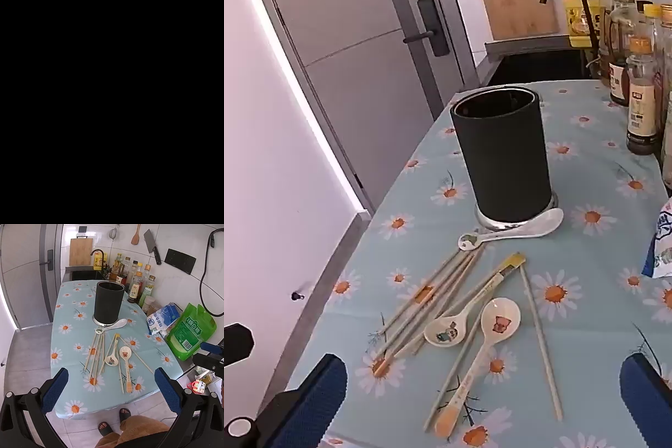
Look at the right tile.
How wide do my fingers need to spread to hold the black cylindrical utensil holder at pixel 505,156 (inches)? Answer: 3.9 inches.
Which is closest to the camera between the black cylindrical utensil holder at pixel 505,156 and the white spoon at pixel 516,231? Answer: The black cylindrical utensil holder.
